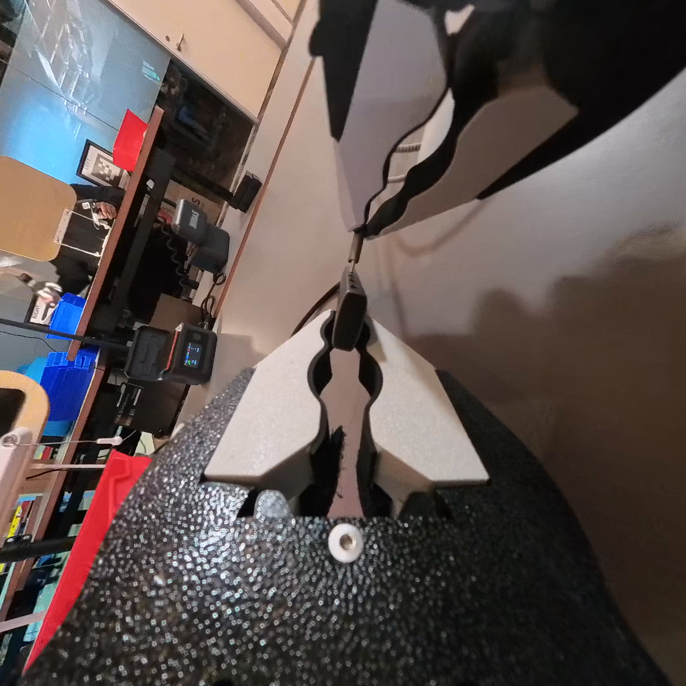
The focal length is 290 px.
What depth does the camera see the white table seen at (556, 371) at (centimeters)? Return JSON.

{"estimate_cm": 11.9}

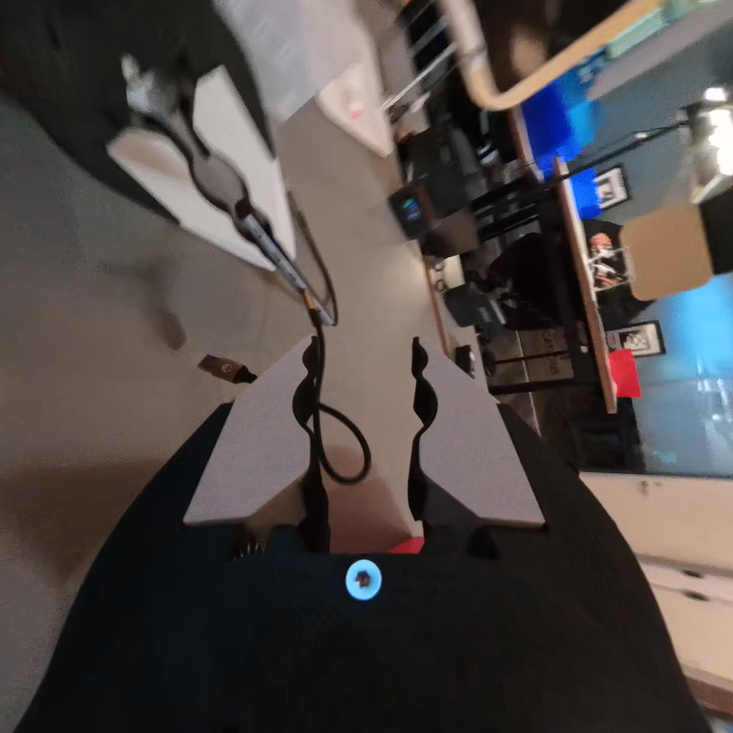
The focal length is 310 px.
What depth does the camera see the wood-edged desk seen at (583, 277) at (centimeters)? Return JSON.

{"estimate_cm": 139.0}

